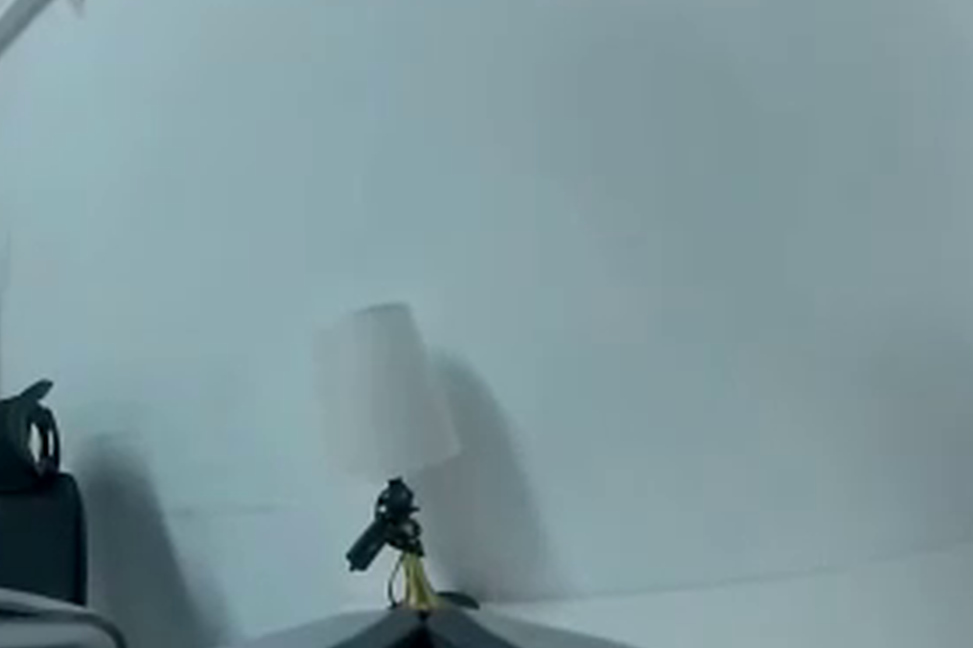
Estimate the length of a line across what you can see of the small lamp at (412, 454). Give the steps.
Actual size ≈ 11.9 cm
Opposite edges: (341, 468), (455, 447)
Size in pixels = √((455 - 341)² + (468 - 447)²) = 116 px
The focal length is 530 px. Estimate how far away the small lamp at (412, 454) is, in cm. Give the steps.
Depth = focal length · actual size / size in pixels = 530 · 11.9 / 116 = 54.4 cm
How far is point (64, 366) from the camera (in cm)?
102.1
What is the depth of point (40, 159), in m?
1.079
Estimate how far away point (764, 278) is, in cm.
51.9
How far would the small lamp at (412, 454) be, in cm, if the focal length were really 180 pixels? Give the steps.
Depth = focal length · actual size / size in pixels = 180 · 11.9 / 116 = 18.5 cm
